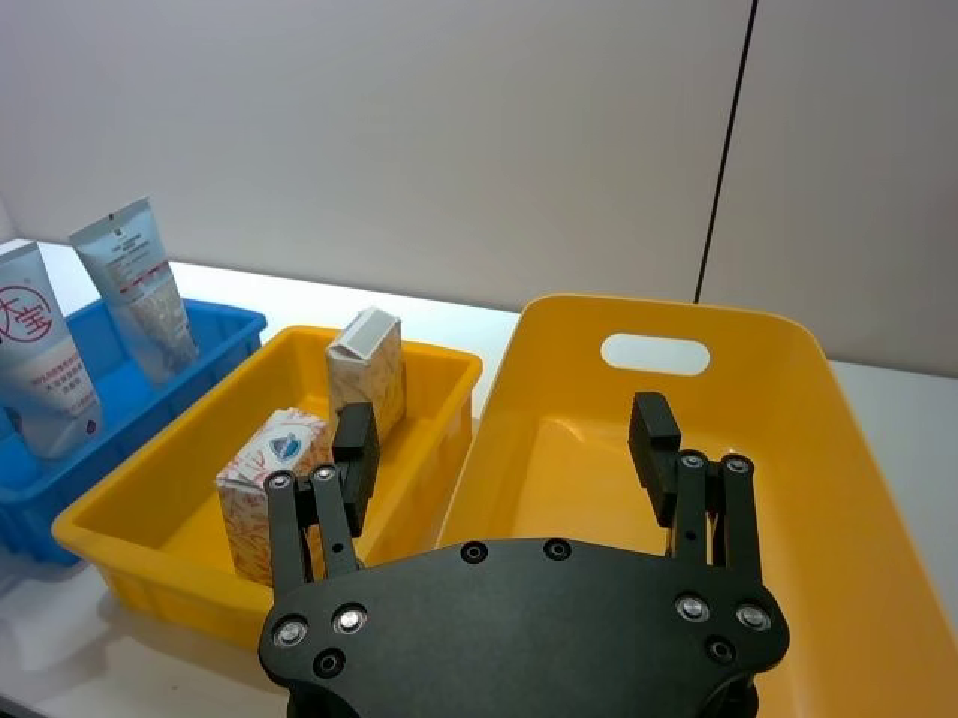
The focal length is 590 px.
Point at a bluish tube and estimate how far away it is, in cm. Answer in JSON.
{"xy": [141, 292], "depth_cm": 46.5}
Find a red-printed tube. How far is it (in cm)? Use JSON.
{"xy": [45, 367], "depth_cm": 39.6}
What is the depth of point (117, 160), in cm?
75.4
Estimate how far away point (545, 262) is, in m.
0.652
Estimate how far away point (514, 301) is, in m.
0.691
